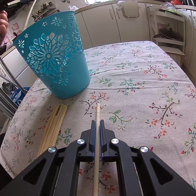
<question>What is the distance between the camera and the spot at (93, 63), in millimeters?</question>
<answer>Maybe 267 millimeters.</answer>
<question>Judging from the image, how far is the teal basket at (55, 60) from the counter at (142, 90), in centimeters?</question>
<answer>That's roughly 15.4 centimeters.</answer>
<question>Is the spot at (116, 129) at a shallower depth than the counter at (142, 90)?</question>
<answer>Yes.</answer>
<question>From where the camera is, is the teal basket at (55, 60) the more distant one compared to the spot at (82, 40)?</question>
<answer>No.</answer>
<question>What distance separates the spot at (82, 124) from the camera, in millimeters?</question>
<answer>The camera is 139 millimeters from the spot at (82, 124).</answer>
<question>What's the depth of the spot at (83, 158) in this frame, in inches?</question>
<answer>Looks like 2.5 inches.</answer>
